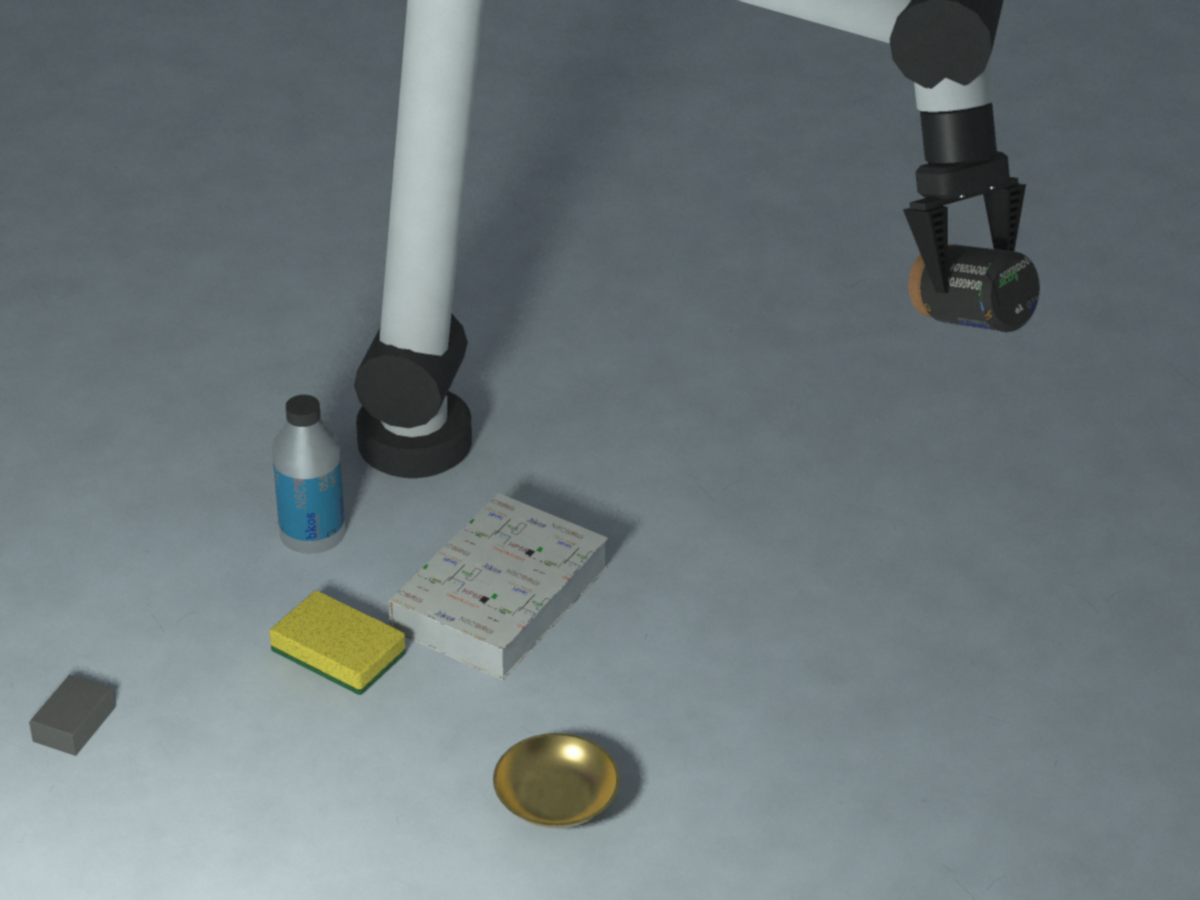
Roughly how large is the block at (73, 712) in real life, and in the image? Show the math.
Real size ≈ 6.6 cm
Edges: (46, 745), (98, 683)
Size in the image = √((98 - 46)² + (745 - 683)²) = 81 px
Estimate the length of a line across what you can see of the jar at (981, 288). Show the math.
Real size ≈ 11.2 cm
Edges: (909, 279), (1038, 295)
Size in the image = √((1038 - 909)² + (295 - 279)²) = 130 px
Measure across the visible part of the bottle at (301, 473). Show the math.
Real size ≈ 6.0 cm
Edges: (274, 476), (341, 471)
Size in the image = √((341 - 274)² + (476 - 471)²) = 67 px
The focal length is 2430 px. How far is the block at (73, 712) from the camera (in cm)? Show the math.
Depth = focal length · real size / size in the image = 2430 · 6.6 / 81 = 198.0 cm
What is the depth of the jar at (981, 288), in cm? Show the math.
Depth = focal length · real size / size in the image = 2430 · 11.2 / 130 = 209.4 cm
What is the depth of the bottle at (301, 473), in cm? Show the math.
Depth = focal length · real size / size in the image = 2430 · 6.0 / 67 = 217.6 cm
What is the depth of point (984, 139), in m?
1.996
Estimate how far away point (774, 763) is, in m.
1.992
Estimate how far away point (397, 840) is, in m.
1.921
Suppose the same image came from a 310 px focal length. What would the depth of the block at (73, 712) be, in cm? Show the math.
Depth = focal length · real size / size in the image = 310 · 6.6 / 81 = 25.3 cm
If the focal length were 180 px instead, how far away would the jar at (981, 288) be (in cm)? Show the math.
Depth = focal length · real size / size in the image = 180 · 11.2 / 130 = 15.5 cm
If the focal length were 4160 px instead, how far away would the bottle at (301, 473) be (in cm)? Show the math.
Depth = focal length · real size / size in the image = 4160 · 6.0 / 67 = 372.5 cm
